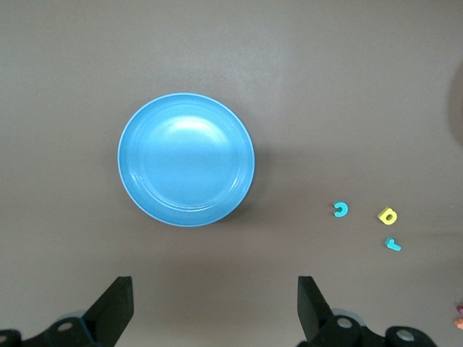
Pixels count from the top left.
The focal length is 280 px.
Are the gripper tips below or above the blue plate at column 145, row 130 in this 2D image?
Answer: Below
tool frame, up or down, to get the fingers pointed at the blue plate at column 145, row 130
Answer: Up
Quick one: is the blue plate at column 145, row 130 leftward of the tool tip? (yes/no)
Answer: Yes
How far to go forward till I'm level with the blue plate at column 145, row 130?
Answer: 260 millimeters
